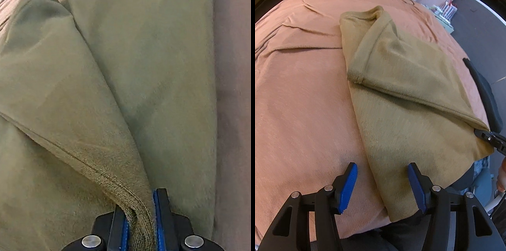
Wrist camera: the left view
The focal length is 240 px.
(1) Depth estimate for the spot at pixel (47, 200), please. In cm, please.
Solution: The depth is 17.4 cm.
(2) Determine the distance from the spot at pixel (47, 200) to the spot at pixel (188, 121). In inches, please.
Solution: 4.6 in or so.
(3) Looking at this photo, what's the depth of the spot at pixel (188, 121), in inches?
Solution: That's 6.8 in.
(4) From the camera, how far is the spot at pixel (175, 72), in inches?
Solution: 7.3 in from the camera.
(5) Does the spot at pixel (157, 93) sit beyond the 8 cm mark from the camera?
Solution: yep
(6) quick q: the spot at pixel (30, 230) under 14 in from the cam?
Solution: yep
